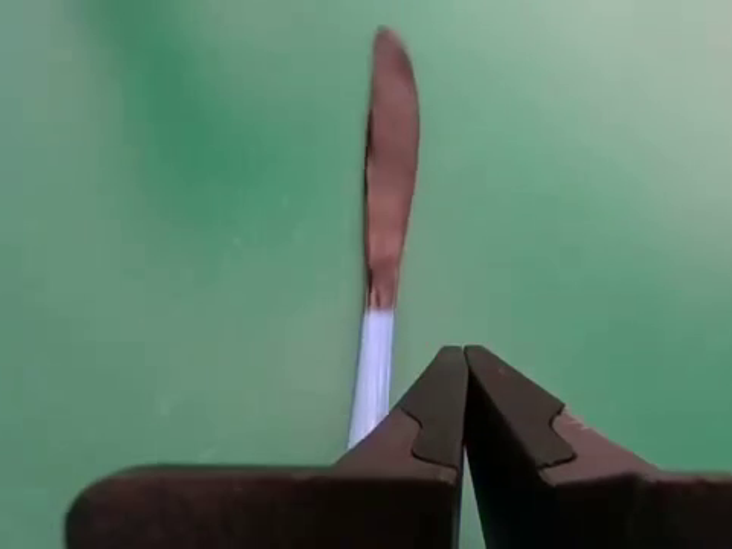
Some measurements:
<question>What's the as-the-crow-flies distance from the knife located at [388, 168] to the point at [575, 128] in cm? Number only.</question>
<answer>9</answer>
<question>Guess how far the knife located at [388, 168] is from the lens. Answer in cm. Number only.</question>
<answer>19</answer>
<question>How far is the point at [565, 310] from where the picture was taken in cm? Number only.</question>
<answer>16</answer>
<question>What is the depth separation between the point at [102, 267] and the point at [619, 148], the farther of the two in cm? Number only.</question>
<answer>4</answer>
